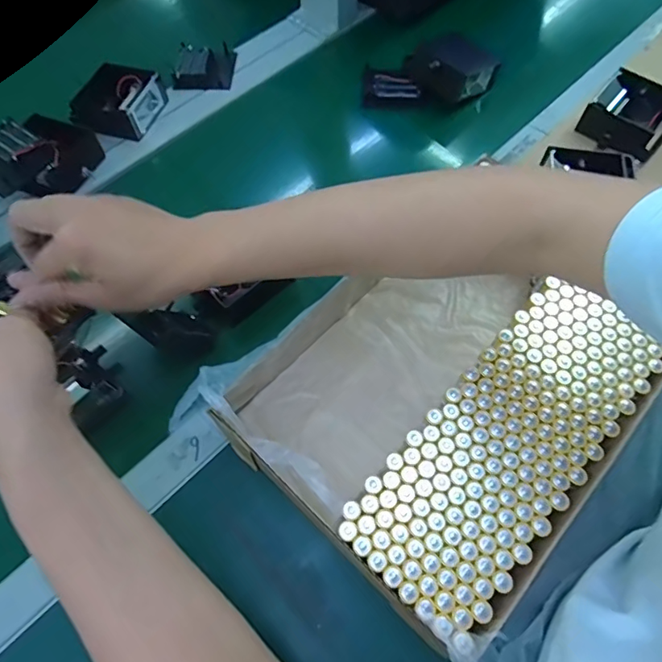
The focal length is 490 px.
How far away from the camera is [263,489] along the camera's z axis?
414mm

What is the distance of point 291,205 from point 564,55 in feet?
2.98

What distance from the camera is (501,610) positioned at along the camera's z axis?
12.99 inches

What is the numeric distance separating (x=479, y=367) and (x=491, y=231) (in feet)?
0.43

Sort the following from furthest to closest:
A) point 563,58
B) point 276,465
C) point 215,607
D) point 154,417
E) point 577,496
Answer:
point 563,58, point 154,417, point 276,465, point 577,496, point 215,607

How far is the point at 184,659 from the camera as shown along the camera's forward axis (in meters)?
0.28

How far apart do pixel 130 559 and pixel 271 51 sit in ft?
2.18

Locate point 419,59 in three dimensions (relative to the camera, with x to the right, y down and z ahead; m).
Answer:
(0.108, -0.332, 0.596)

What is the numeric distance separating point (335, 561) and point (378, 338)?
197mm

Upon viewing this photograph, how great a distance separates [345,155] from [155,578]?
2.873 feet

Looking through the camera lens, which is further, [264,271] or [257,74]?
[257,74]

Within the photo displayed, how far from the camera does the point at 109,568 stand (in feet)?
0.94

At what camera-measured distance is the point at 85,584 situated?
0.28 meters

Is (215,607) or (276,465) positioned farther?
(276,465)

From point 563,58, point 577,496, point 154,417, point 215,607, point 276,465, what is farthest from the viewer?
point 563,58

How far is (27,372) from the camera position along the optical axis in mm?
306

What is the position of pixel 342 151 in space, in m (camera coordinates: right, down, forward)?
(0.024, -0.364, 0.991)

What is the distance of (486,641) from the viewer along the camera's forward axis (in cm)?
31.9

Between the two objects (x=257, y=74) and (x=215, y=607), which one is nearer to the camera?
(x=215, y=607)

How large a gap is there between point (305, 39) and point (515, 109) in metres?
0.49

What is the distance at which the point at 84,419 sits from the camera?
1.535 ft

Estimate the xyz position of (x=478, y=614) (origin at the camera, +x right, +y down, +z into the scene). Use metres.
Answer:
(0.099, 0.189, 0.327)

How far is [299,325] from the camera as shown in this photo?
419 millimetres
